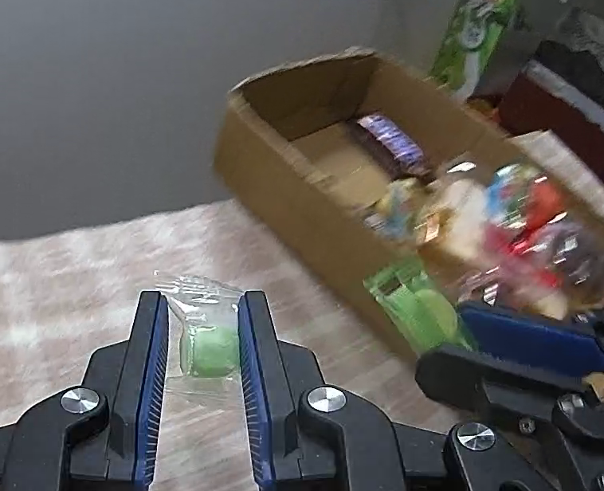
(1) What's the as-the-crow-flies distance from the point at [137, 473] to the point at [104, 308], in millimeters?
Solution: 159mm
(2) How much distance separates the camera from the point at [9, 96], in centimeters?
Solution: 50.7cm
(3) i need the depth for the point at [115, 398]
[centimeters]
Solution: 8.1cm
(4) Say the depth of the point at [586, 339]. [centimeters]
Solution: 13.0cm
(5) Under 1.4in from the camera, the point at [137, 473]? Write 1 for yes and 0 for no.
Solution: 0
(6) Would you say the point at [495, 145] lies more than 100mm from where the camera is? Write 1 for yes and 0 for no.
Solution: 1
